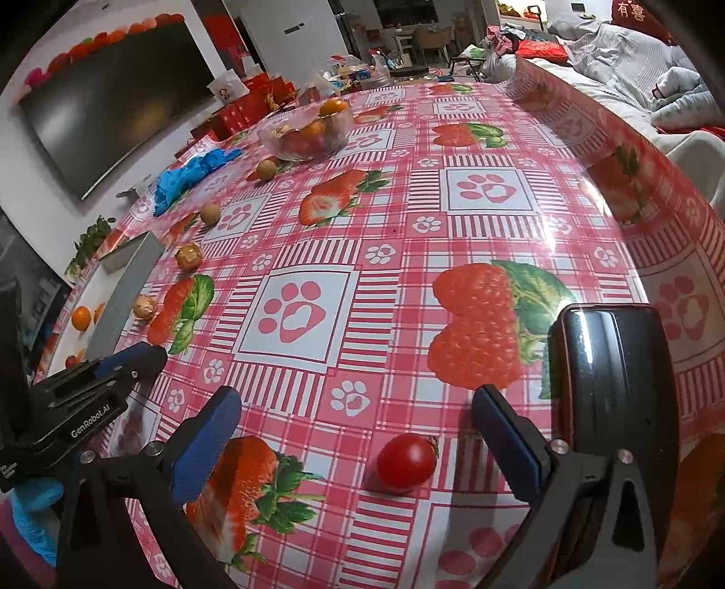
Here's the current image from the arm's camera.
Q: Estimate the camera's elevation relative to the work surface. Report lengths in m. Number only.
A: 0.126
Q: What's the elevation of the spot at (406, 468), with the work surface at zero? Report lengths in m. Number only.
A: 0.019
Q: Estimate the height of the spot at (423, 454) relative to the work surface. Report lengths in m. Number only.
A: 0.018
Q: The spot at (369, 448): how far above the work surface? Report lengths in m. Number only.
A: 0.000
